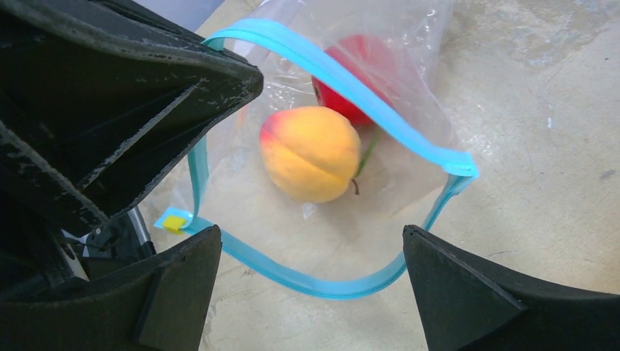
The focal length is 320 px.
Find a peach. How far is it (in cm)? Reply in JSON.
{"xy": [308, 138], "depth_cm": 23.1}
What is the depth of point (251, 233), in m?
0.329
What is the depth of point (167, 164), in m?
0.115
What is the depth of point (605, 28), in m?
0.251
